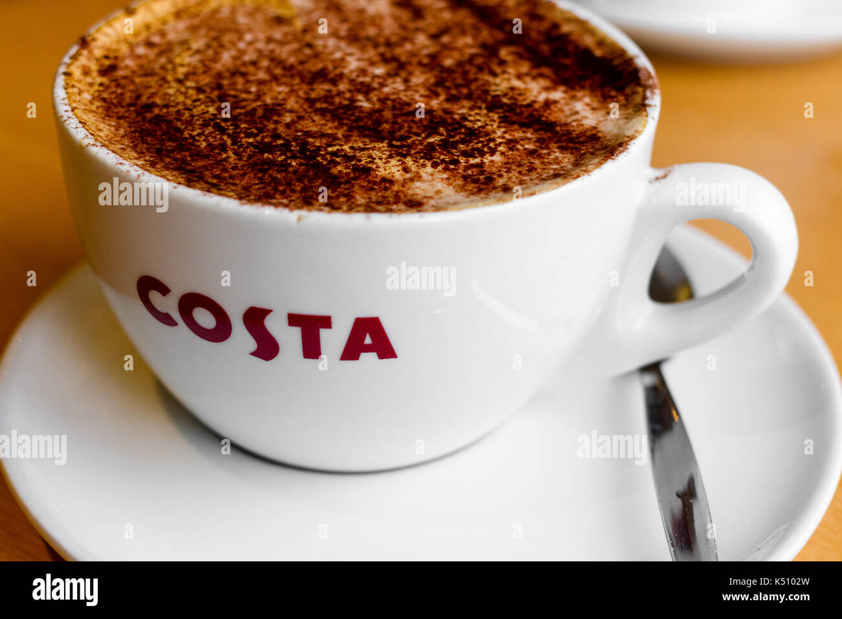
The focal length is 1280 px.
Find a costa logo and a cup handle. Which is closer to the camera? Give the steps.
Costa logo: at (258, 331), depth ≈ 22.3 cm
Cup handle: at (706, 313), depth ≈ 25.9 cm
Comparison: 22.3 < 25.9
Closer to the camera: costa logo
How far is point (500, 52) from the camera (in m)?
0.28
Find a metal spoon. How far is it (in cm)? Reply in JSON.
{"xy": [675, 442], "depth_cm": 25.4}
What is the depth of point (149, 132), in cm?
23.9
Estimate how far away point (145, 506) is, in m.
0.24
